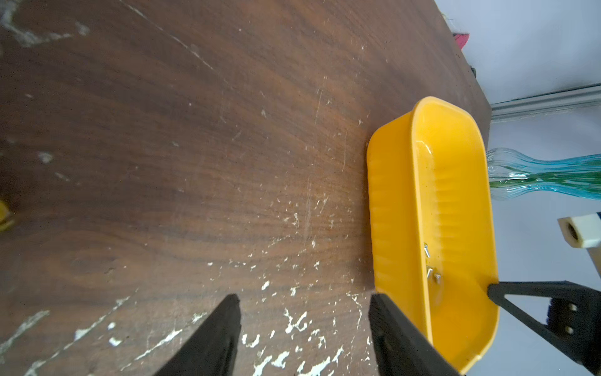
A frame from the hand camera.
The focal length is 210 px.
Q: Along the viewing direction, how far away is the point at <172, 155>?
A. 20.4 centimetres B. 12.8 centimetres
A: B
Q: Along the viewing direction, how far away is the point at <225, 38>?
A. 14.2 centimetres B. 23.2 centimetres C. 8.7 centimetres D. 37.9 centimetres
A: A
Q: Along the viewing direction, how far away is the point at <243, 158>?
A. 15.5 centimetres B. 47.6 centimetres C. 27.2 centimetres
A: A
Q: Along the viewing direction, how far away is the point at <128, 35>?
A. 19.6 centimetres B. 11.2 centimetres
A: B
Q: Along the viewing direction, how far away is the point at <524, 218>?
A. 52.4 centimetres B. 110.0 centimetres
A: A
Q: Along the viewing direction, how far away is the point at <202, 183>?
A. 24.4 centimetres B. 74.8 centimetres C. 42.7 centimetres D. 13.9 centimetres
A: D
